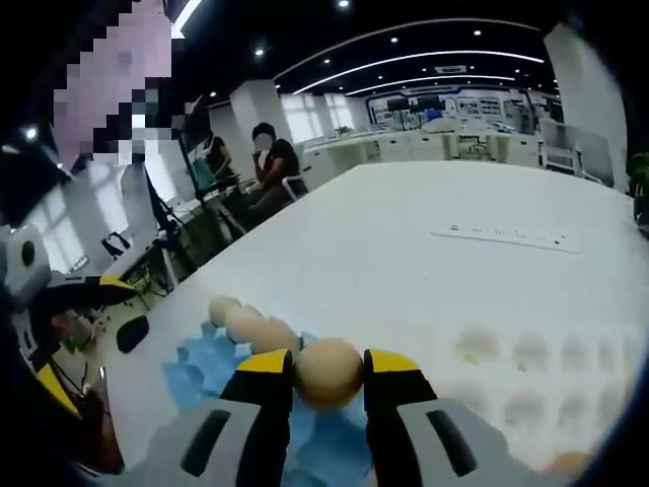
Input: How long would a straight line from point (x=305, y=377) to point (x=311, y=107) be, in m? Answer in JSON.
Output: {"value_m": 6.66}
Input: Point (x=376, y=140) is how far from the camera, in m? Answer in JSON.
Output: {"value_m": 2.37}
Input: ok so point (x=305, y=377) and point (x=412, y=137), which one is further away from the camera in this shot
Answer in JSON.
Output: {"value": "point (x=412, y=137)"}
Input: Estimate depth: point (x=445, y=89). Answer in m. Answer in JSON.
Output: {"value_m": 3.89}
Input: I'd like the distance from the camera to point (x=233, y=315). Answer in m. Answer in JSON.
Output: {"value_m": 0.20}
